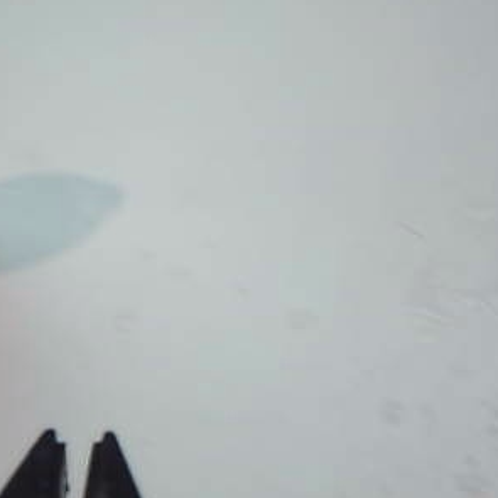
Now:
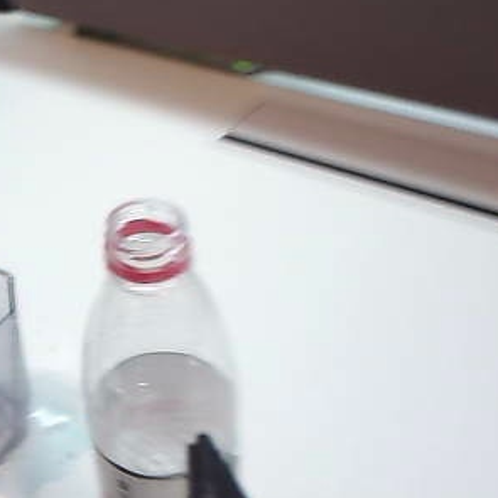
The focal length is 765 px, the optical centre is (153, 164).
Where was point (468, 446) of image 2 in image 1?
[176, 67]
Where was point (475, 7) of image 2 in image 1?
out of view
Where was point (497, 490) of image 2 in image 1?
[207, 84]
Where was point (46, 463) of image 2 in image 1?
out of view
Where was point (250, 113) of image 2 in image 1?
out of view
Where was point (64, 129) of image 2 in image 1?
out of view
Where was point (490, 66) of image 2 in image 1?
out of view
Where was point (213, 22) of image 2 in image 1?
out of view
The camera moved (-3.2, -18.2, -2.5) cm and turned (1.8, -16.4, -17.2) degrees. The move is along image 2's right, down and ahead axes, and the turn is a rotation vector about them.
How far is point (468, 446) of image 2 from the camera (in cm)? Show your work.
In image 1: (176, 67)
Lens distortion: small
Without the rotation = (176, 67) rotated by (-1.8, 16.4, 17.2) degrees = (426, 132)
Parallax in y = 132 − 446 = -314 px
Pixels from centre = 132 − 164 = -32 px
Depth = (focal length × move down − pixels from centre × move ahead) / parallax = (765 × (-18.2) − (-32) × (-2.5)) / (-314) = (-13923 − 80) / (-314) = -14003 / (-314) = 44.6 cm
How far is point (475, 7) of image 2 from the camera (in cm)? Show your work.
In image 1: out of view, so can't triangulate
Estimated depth ≈ 68.8 cm
